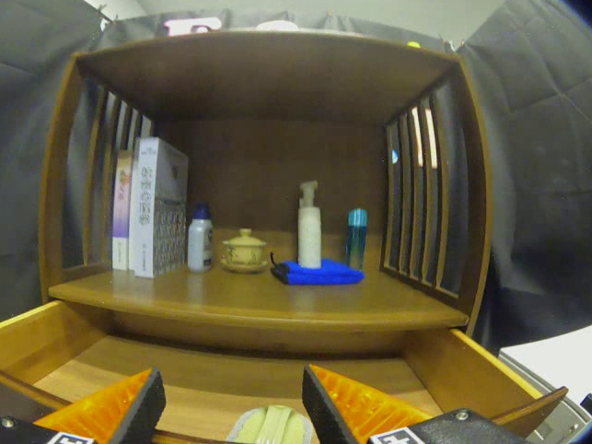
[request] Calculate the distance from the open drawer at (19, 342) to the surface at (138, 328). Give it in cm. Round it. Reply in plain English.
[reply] The distance is about 22cm.
